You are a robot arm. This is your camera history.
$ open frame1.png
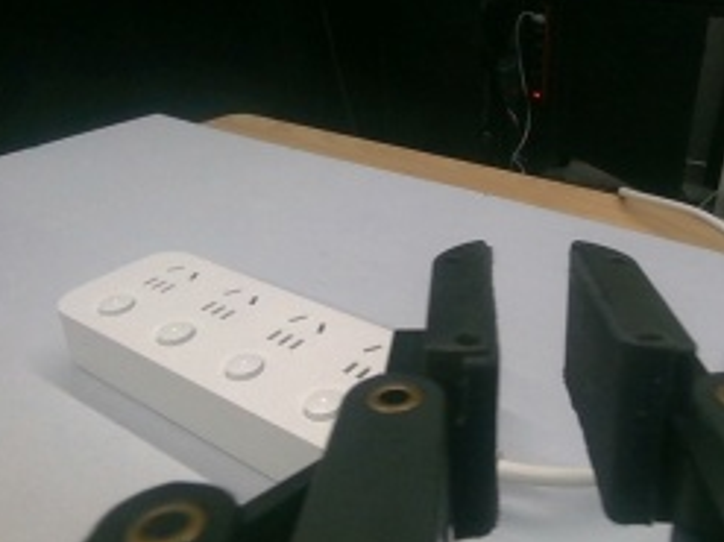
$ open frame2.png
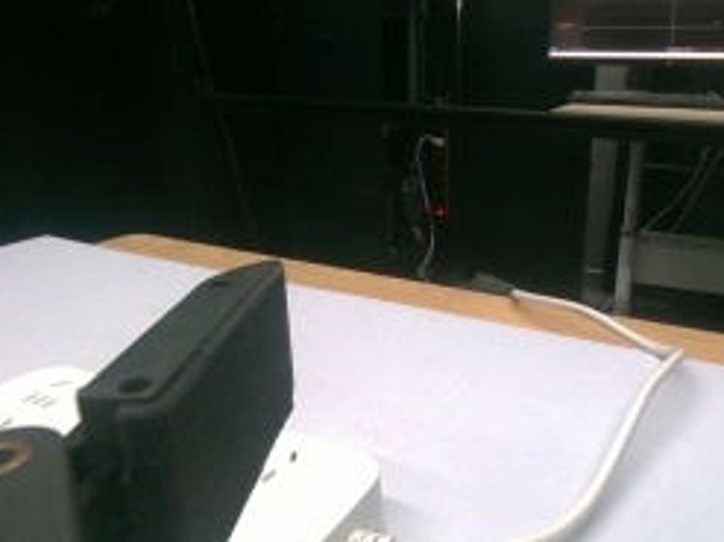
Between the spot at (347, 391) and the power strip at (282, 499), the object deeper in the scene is the spot at (347, 391).
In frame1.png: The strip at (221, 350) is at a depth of 0.279 m.
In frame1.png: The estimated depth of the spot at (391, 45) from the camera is 1.661 m.
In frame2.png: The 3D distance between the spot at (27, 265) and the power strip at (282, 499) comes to 0.474 m.
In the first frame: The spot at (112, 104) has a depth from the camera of 1.386 m.
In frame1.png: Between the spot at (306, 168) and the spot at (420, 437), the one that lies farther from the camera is the spot at (306, 168).
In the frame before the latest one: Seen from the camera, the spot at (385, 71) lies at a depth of 1.692 m.
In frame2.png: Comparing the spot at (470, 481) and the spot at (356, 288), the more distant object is the spot at (356, 288).
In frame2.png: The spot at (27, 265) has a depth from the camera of 0.626 m.
